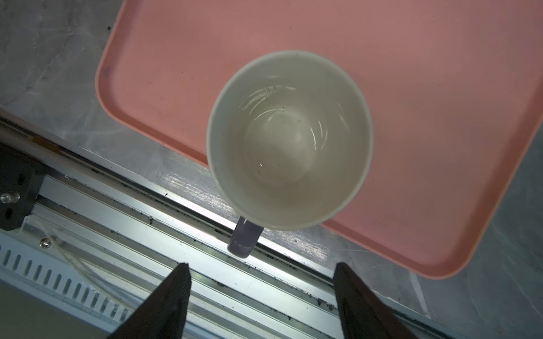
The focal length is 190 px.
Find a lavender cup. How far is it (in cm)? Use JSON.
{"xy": [289, 140], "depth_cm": 17.7}
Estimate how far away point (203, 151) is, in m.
0.19
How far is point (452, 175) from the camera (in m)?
0.18
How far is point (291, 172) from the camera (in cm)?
17.9
